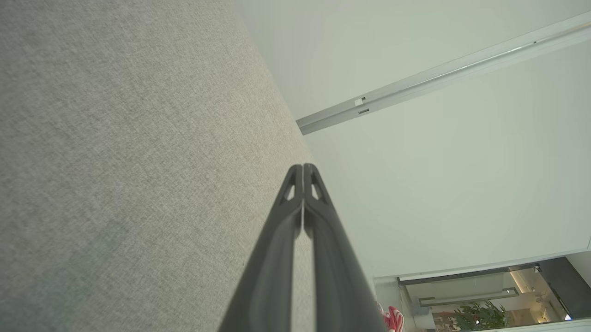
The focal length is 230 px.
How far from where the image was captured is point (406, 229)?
1.00 metres

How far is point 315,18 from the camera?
61.2 cm

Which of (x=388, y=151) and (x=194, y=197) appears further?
(x=388, y=151)

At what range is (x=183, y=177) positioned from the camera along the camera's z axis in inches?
6.83

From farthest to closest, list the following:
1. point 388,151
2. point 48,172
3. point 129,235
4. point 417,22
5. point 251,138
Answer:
1. point 388,151
2. point 417,22
3. point 251,138
4. point 129,235
5. point 48,172

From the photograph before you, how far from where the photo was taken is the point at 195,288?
160 millimetres

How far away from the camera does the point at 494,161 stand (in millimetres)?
737

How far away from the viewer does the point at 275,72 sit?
71.1cm

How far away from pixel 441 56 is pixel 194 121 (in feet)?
2.22

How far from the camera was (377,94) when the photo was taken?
27.48 inches

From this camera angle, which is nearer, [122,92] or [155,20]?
[122,92]

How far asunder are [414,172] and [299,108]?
491 millimetres

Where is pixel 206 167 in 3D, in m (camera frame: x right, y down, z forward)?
(-0.079, 0.008, 0.196)

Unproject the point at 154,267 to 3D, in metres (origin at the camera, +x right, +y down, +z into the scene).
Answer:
(-0.091, 0.071, 0.141)

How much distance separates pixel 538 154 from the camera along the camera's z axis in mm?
687

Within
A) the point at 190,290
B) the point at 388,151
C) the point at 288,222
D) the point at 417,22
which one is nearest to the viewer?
the point at 288,222

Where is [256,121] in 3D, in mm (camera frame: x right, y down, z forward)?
(-51, -48, 295)

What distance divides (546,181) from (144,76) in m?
1.14

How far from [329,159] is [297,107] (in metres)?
0.25

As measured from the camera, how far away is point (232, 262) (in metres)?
0.19

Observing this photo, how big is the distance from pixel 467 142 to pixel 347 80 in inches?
17.65

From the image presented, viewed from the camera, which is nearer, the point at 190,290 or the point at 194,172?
the point at 190,290

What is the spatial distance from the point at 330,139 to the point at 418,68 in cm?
35.4
